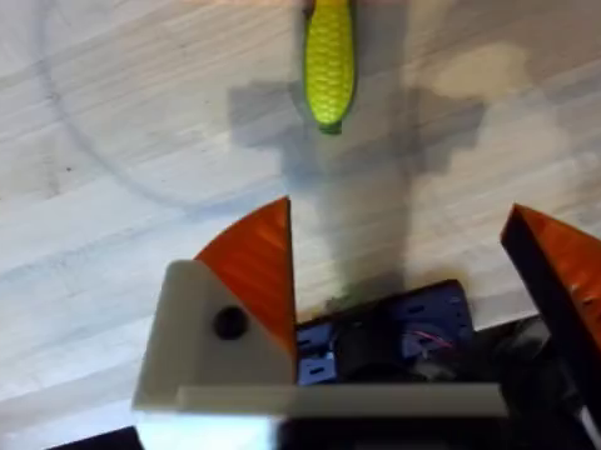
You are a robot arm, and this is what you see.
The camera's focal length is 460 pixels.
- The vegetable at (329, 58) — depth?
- The vegetable at (329, 58) sits about 30.0 centimeters away.
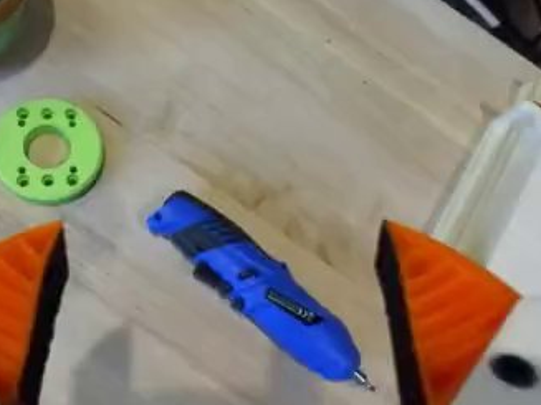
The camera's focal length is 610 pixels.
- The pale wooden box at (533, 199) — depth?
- The pale wooden box at (533, 199) sits about 55.7 centimeters away.
